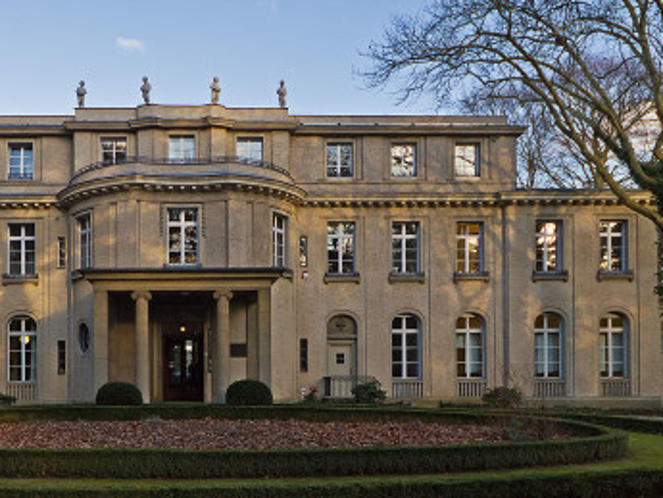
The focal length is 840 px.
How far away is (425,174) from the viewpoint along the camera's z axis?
108ft

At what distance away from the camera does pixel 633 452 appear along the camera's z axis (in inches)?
655

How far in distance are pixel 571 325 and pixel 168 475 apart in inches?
923

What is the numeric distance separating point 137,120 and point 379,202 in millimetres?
9529

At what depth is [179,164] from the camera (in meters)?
28.2

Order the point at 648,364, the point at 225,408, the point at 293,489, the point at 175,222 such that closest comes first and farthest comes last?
the point at 293,489
the point at 225,408
the point at 175,222
the point at 648,364

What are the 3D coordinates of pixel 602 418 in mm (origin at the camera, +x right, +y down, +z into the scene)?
(6693, 4221, 22070)

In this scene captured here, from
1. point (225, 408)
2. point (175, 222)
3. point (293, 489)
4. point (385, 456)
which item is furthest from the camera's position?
point (175, 222)

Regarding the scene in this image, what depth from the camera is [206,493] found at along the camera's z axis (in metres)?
10.5

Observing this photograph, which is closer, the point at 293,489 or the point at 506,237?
the point at 293,489

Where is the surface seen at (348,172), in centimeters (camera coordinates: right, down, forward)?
(63, -297, 3262)

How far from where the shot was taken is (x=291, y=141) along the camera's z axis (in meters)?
32.0

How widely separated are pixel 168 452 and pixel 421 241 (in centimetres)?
2116

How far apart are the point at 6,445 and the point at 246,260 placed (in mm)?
13993

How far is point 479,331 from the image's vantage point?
32938 millimetres

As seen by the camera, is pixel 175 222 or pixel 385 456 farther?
pixel 175 222

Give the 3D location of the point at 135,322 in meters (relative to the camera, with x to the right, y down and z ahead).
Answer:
(-6.73, 2.52, 28.24)

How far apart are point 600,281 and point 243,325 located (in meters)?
13.9

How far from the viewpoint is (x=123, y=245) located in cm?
2762

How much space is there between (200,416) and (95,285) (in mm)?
7405

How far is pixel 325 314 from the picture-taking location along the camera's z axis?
31.6 metres

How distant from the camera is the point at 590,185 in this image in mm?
42511

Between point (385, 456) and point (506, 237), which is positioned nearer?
point (385, 456)
